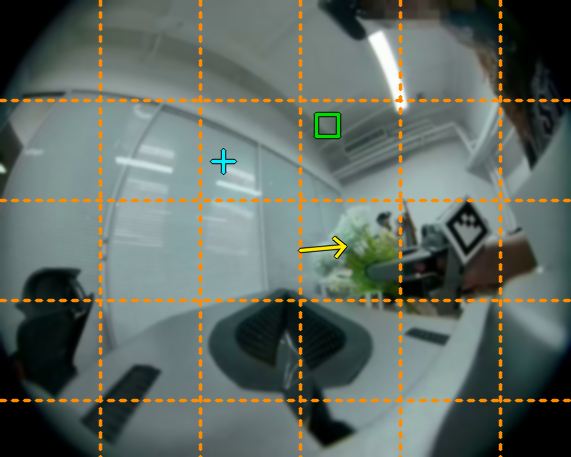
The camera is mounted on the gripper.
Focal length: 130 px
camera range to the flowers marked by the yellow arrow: 0.20m.
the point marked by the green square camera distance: 2.36m.
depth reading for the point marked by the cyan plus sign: 1.07m.
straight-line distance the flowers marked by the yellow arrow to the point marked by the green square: 3.14m.
